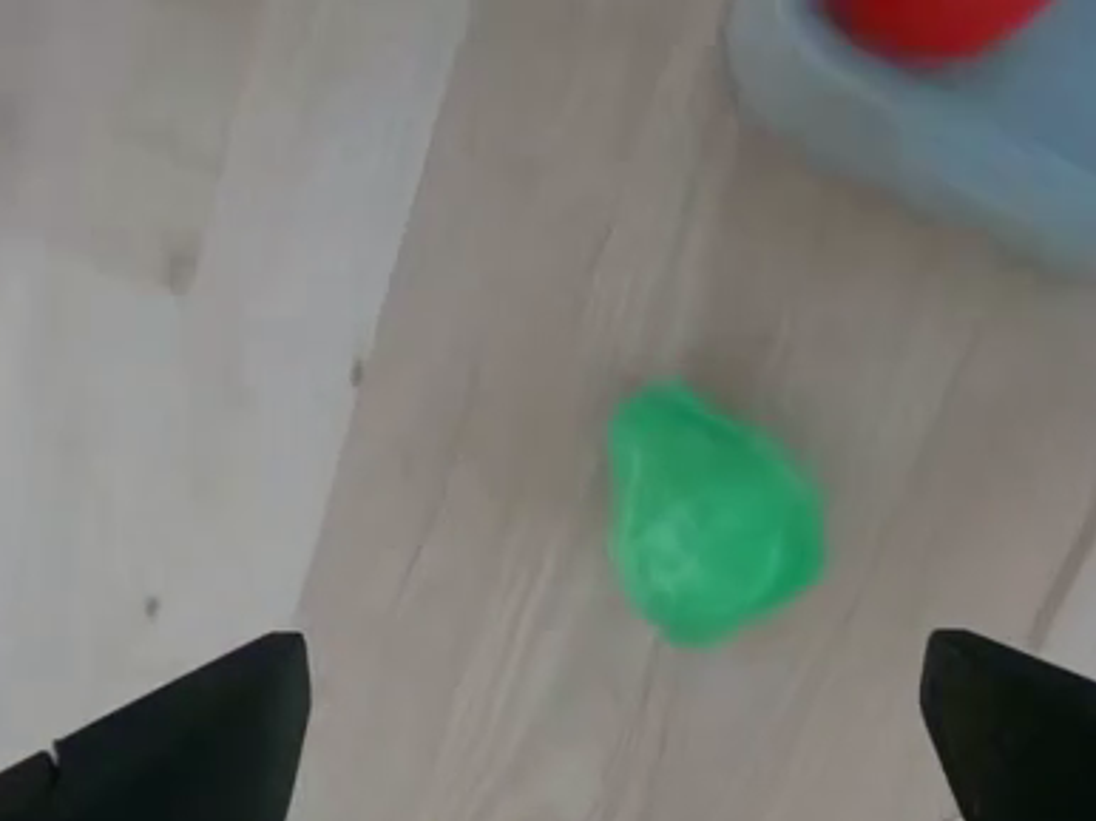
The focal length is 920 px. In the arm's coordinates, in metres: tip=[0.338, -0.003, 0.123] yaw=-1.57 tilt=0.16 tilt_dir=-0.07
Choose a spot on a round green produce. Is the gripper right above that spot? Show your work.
Round green produce: pixel (719, 507)
Where the gripper would land: (577, 499)
Gap right in the picture ≈ 0.028 m
Gap up in the picture ≈ 0.005 m
Picture right, in the arm's axes = (cos(yaw), sin(yaw)) = (cos(-1.57), sin(-1.57)) = (0.001, -1.000)
Picture up, in the arm's axes = (-sin(yaw), cos(yaw)) = (1.000, 0.001)
Move = gap right × picture right + gap up × picture up = 0.028 × (0.001, -1.000) + 0.005 × (1.000, 0.001) = (0.005, -0.028) m
Target = tip + move = (0.338, -0.003) + (0.005, -0.028) = (0.343, -0.031) m
Distance to move = √(0.005² + (-0.028)²) = 0.028 m
Lined up (within 0.02 m)? 0.028 ≥ 0.02, so no
